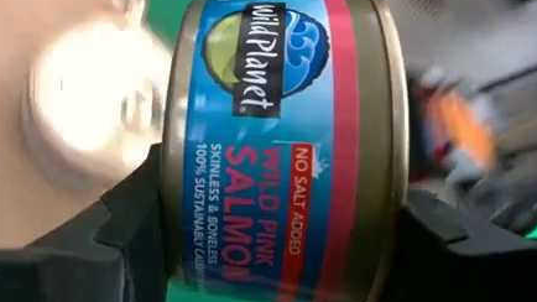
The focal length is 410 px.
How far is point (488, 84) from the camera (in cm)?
349.9
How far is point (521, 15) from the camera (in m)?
4.414
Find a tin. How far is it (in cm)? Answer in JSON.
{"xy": [287, 133], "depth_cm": 7.7}
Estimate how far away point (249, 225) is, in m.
0.079
